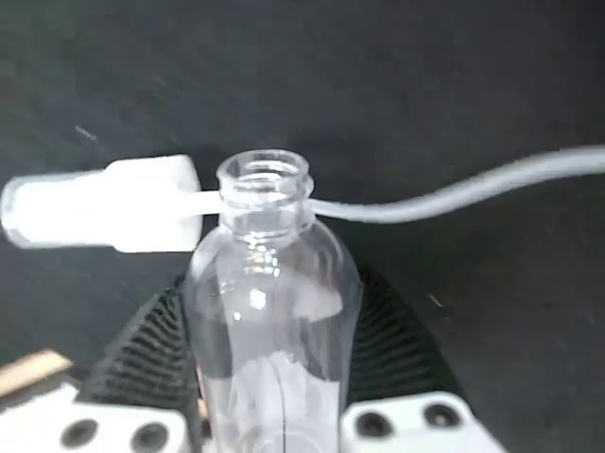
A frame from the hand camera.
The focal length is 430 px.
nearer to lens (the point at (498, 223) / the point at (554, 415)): The point at (498, 223)
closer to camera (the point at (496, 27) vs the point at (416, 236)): The point at (496, 27)
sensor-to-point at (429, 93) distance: 4.0 inches
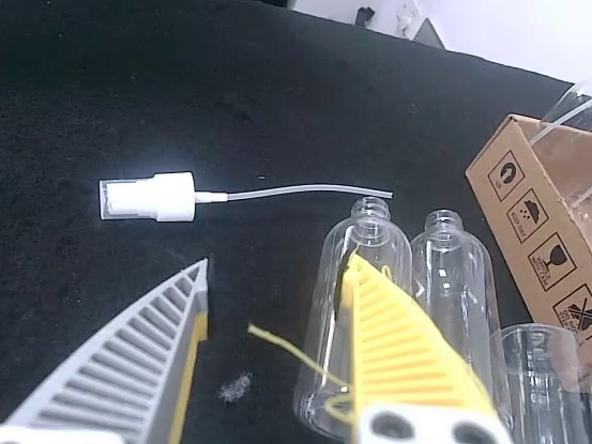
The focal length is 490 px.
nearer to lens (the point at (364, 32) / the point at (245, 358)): The point at (245, 358)
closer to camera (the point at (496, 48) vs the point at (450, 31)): The point at (496, 48)
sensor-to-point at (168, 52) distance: 12.3 inches
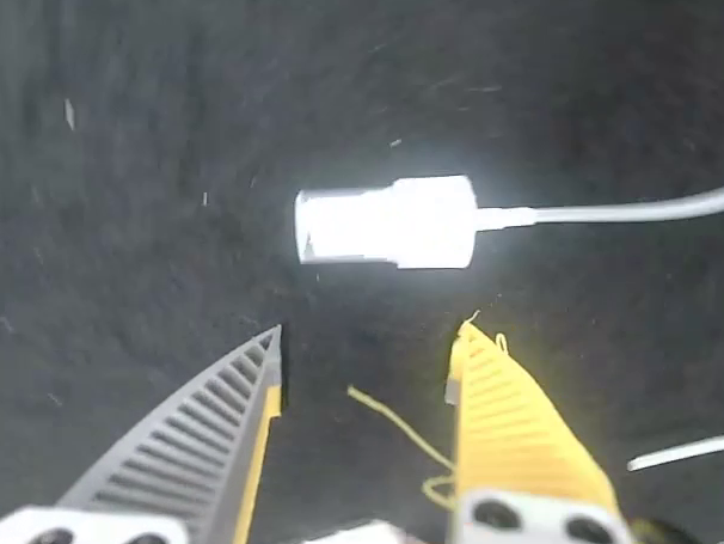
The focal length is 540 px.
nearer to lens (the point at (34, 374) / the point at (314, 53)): The point at (314, 53)
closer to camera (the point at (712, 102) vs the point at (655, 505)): The point at (712, 102)
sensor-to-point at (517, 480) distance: 3.4 inches
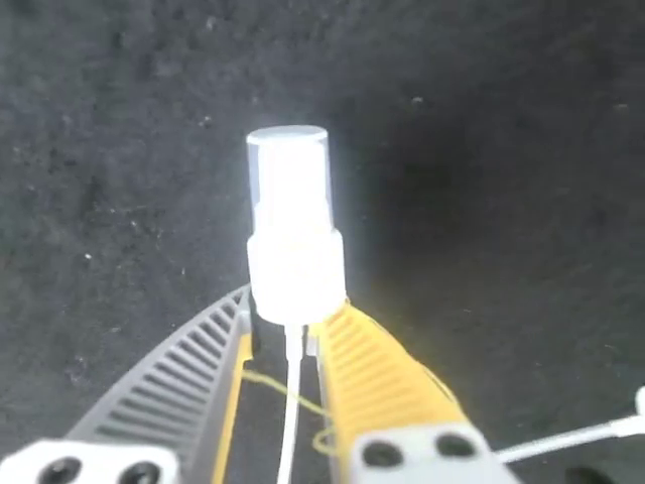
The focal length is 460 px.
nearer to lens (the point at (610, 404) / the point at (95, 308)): The point at (95, 308)
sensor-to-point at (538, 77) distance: 3.8 inches
